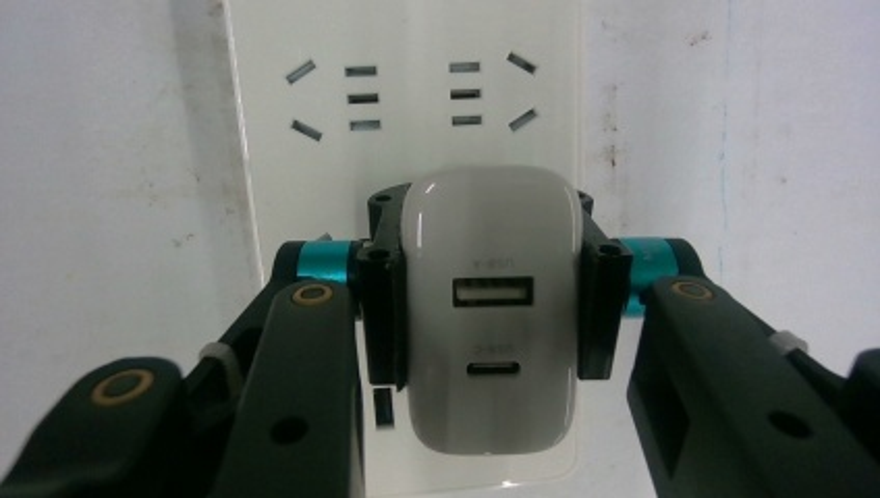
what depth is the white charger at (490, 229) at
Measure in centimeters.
8.7 centimeters.

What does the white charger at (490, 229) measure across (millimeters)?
33 millimeters.

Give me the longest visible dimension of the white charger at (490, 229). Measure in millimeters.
59 millimeters.

